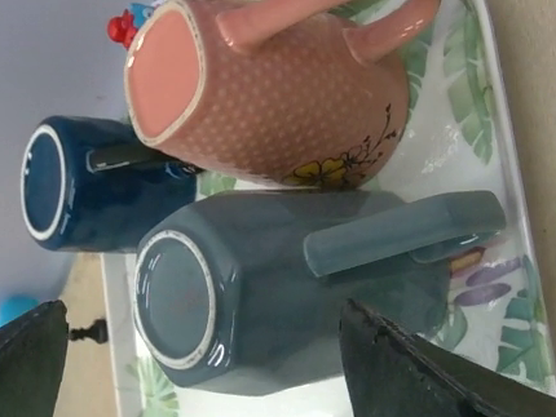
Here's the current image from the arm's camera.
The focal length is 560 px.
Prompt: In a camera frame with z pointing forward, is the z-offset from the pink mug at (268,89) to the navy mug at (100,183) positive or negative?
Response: positive

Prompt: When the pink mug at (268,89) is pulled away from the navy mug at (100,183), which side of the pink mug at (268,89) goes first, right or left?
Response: right

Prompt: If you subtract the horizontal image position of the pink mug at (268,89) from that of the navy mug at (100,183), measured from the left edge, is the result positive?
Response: no

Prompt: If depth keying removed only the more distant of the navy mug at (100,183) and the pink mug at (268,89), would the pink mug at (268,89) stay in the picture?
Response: yes

